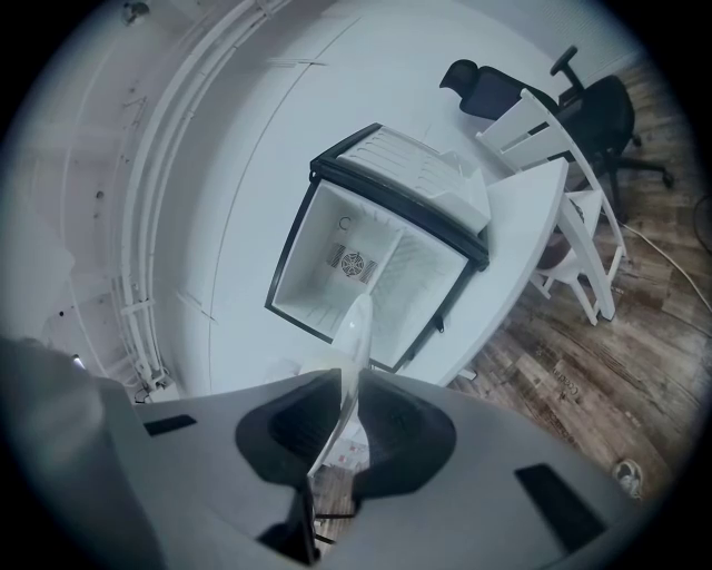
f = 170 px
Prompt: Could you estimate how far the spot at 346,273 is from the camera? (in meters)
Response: 0.626

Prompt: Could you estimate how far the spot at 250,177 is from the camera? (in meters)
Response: 1.026

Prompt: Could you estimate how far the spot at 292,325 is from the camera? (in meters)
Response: 1.266

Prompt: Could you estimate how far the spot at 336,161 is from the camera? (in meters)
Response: 0.316

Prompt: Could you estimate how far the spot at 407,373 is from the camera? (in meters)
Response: 0.458

